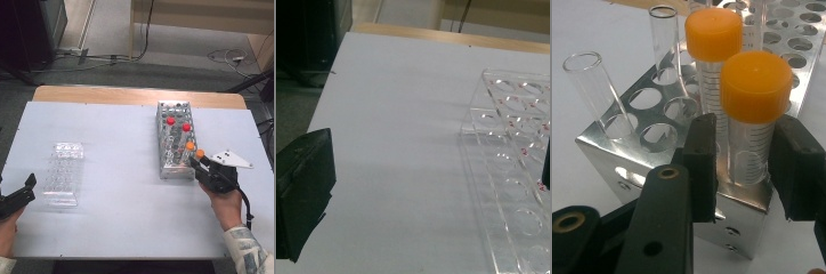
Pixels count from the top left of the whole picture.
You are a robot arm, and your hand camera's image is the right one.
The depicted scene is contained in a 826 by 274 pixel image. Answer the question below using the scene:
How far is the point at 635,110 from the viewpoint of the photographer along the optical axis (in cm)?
14.4

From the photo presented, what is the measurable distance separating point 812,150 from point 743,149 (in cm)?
2.1

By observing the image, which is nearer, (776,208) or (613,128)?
(613,128)

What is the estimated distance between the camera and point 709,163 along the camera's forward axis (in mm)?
74

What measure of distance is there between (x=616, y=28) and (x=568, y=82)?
0.425ft

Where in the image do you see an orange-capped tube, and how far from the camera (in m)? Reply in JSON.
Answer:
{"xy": [757, 86], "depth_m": 0.058}

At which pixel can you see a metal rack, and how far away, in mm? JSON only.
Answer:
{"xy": [803, 33], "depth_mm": 182}

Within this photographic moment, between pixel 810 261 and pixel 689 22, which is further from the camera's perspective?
pixel 810 261

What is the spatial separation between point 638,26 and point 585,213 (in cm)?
36.1

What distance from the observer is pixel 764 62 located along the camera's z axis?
0.06 meters

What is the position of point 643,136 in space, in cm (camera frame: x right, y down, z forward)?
(-2.2, 0.0, 13.0)

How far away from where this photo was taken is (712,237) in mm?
151

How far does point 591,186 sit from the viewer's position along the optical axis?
0.20 meters

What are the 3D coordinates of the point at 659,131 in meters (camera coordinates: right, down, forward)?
(-0.014, -0.003, 0.130)

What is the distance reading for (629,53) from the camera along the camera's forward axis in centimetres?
32.6

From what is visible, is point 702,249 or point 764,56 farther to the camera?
point 702,249

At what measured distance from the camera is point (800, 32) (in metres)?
0.18

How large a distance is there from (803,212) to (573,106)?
25.0 cm

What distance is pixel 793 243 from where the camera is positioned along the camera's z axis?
0.15 metres
